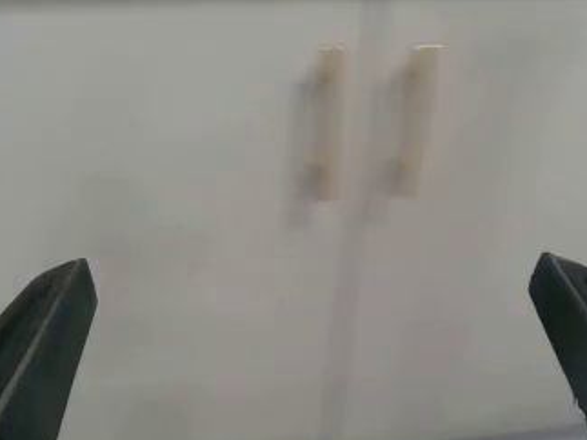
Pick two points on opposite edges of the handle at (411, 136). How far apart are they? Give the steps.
True size ≈ 14.7 cm
Opposite edges: (404, 195), (424, 45)
Size in the image = √((424 - 404)² + (195 - 45)²) = 151 px
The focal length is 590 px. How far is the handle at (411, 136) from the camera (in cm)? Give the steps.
Depth = focal length × true size / size in the image = 590 × 14.7 / 151 = 57.4 cm
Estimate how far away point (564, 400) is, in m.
0.906
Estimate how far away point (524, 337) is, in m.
0.790
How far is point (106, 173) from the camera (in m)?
0.548
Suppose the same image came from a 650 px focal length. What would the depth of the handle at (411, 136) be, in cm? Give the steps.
Depth = focal length × true size / size in the image = 650 × 14.7 / 151 = 63.3 cm
